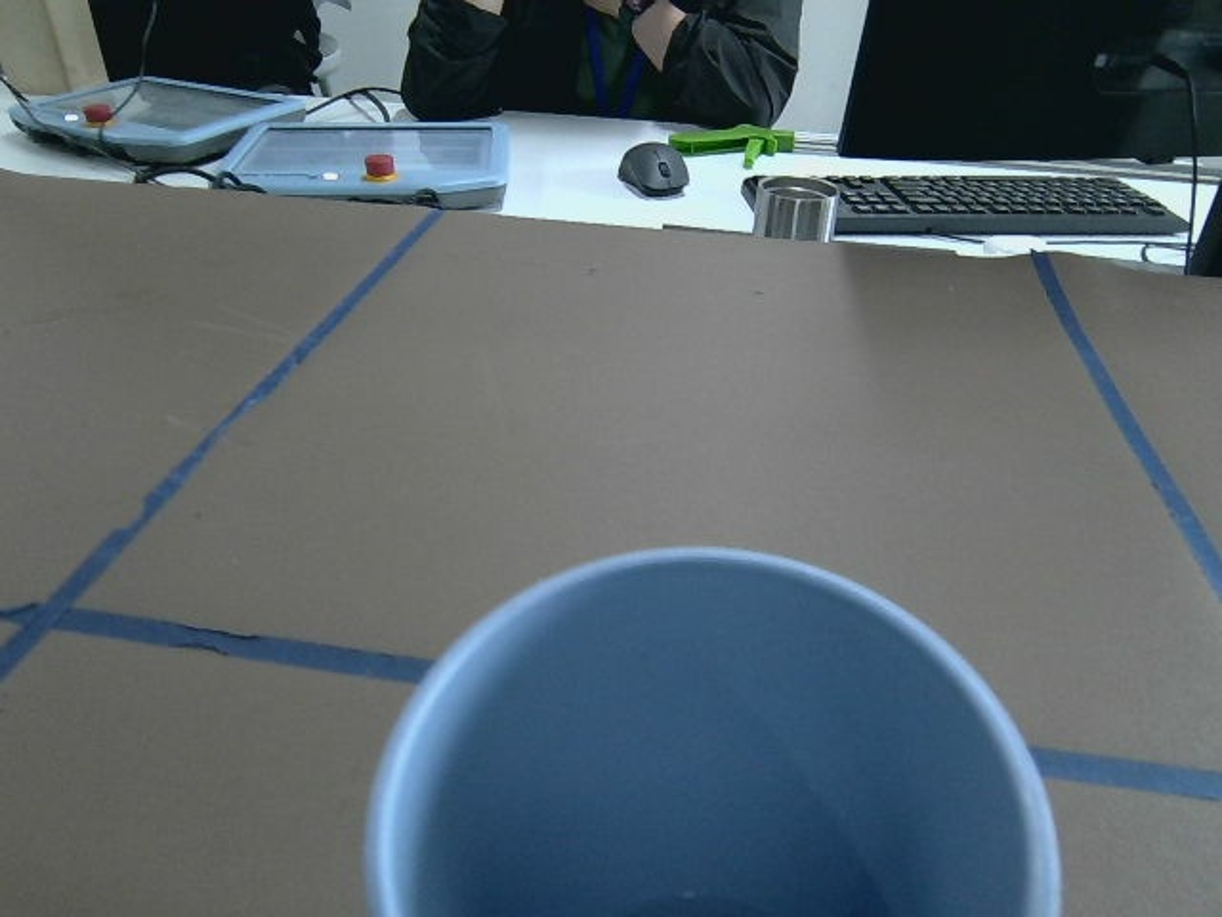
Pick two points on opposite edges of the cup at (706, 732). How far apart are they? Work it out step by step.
Real size ≈ 9.1 cm
Edge pixels: (394, 732), (1016, 732)
Apparent size = 1016 - 394 = 622 px
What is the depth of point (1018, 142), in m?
0.645
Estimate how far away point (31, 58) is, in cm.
120.7
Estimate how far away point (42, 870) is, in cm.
21.9
